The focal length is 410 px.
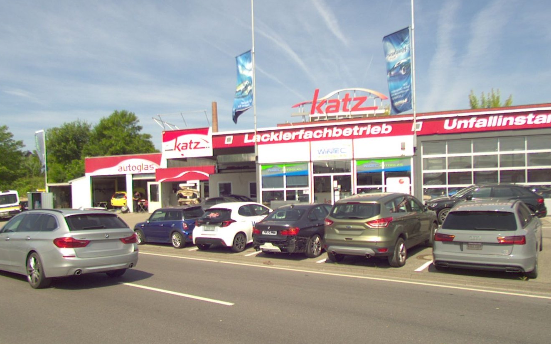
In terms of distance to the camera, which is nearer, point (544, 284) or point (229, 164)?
point (544, 284)

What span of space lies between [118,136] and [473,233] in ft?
138

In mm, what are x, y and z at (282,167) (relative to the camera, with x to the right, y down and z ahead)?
(311, -194, 21352)

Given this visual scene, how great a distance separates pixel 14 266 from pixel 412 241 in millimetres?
9016

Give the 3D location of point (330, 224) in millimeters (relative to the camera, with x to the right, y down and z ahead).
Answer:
(1331, 1243, 10140)

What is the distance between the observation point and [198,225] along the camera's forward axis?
13.3 meters

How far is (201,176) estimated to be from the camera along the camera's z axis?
30801 mm

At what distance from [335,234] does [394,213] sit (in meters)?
1.40

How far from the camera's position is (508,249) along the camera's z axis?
26.1 feet

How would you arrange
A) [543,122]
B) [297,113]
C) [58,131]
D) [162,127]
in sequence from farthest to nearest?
[58,131]
[297,113]
[162,127]
[543,122]

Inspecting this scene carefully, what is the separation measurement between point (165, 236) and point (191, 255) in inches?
205

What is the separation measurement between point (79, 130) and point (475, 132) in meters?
44.0

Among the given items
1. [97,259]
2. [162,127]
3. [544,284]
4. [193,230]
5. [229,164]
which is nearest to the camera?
[97,259]

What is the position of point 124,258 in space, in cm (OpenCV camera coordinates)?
(-244, 135, 645)

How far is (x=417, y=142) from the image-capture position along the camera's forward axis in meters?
19.8

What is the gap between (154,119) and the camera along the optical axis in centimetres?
2336

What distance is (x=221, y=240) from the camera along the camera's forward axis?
12405 millimetres

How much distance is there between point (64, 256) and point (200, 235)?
21.1 ft

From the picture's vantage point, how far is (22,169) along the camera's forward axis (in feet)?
175

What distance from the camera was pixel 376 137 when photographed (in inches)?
796

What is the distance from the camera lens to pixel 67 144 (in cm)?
4717

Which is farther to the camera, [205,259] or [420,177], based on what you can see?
[420,177]
